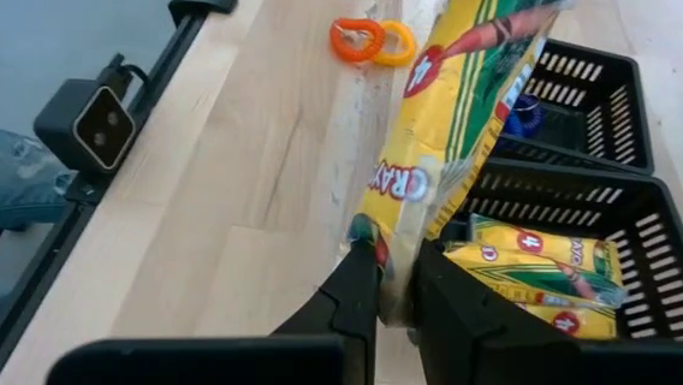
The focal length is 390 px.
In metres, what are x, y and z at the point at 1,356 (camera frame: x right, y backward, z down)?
(-0.181, -0.212, 0.088)

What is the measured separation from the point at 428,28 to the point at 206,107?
0.748ft

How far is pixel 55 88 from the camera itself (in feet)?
4.508

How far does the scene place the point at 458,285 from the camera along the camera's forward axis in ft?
0.251

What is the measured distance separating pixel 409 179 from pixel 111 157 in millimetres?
244

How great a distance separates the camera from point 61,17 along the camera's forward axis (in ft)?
5.202

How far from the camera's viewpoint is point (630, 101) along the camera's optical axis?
27.2 cm

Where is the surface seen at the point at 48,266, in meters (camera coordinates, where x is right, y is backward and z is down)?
(-0.177, -0.239, 0.045)

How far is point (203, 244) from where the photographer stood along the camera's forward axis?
25.1 centimetres

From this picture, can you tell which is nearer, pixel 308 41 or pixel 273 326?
pixel 273 326

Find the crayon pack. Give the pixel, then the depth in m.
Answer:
(382, 231), 0.093 m

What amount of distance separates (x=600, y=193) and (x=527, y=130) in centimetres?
8.4

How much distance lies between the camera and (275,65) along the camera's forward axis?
34.3cm

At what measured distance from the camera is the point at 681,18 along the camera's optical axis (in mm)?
415

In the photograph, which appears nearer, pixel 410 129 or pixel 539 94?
pixel 410 129

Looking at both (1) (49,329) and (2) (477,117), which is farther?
(1) (49,329)

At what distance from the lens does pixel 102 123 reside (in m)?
0.253

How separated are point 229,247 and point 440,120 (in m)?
0.193
